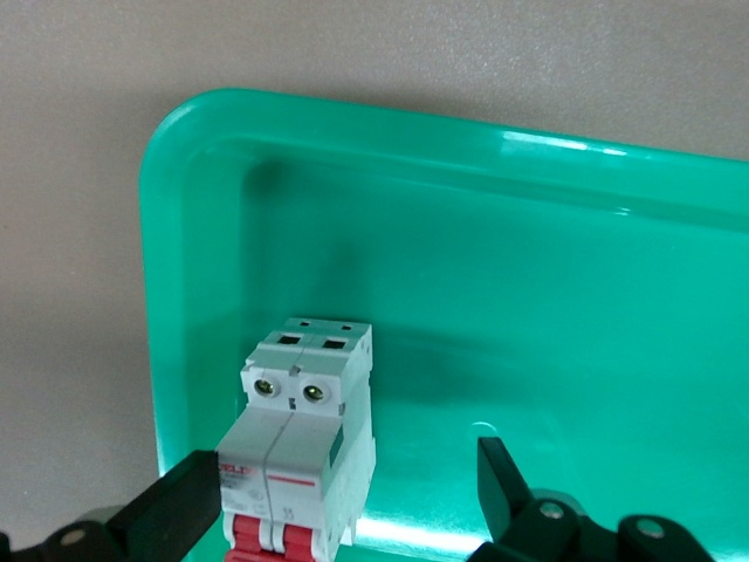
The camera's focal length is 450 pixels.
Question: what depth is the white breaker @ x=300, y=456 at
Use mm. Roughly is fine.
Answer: roughly 138 millimetres

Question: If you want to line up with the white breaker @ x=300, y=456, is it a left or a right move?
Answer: left

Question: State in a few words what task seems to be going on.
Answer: Picking or placing a circuit breaker

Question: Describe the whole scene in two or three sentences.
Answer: A white two-pole circuit breaker with red switches sits at the lower left, over a glossy green tray on a plain greyish-beige surface. Two black gripper fingers reach in from the bottom of the view, with the left one right beside the breaker and the right one some way off over the tray.

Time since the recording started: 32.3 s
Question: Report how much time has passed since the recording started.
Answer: 32.3 s

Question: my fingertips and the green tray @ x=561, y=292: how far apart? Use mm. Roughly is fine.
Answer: roughly 99 millimetres

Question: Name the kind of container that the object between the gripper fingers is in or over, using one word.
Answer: Tray

